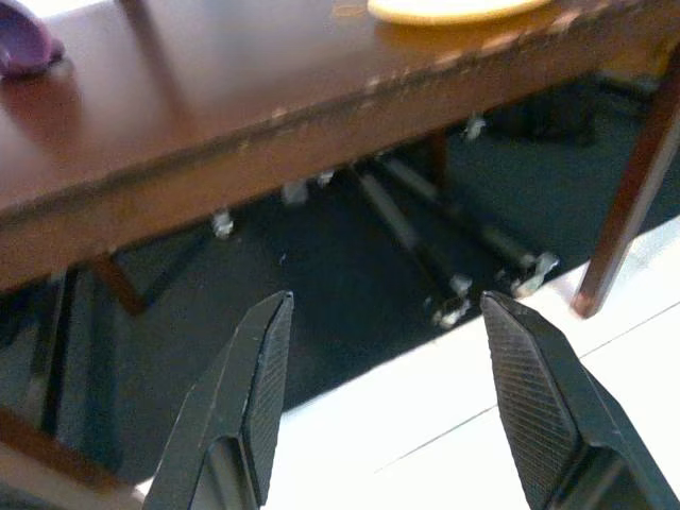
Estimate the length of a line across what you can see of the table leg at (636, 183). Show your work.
Actual size ~ 5.9 cm
Edges: (623, 178), (656, 191)
Size in pixels = sqrt((656 - 623)**2 + (191 - 178)**2) = 35 px
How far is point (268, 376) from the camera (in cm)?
8.2
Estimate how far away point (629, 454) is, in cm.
6.5
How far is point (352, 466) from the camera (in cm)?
76.7
